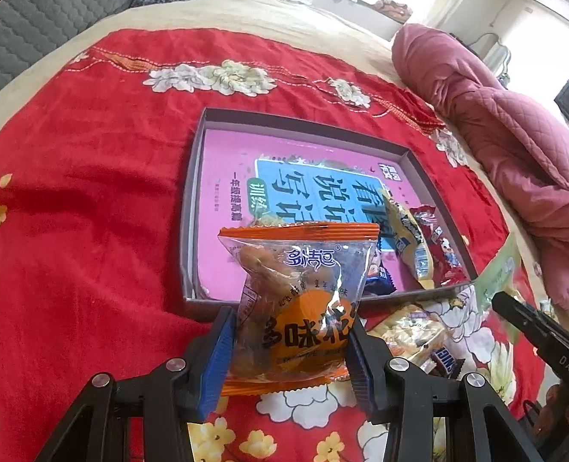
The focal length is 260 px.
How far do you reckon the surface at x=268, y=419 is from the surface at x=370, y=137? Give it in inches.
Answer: The actual distance between the surface at x=268, y=419 and the surface at x=370, y=137 is close to 13.8 in.
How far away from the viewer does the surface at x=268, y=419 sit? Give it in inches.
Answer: The z-distance from the camera to the surface at x=268, y=419 is 5.6 in.
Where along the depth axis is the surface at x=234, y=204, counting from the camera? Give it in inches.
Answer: Along the camera's viewing axis, the surface at x=234, y=204 is 9.3 in out.
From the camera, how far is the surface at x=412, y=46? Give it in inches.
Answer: The picture puts the surface at x=412, y=46 at a depth of 24.1 in.
